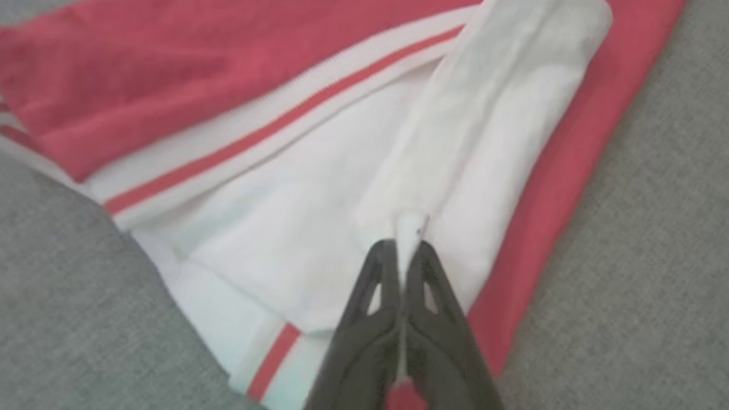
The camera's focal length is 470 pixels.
How far is pixel (130, 3) from me, looking through this camera? 14.9 cm.
Compute the depth of pixel (183, 30) in camera coordinates. 15.0 cm.
Is pixel (387, 216) less than 5 cm away from where the picture was taken? No.
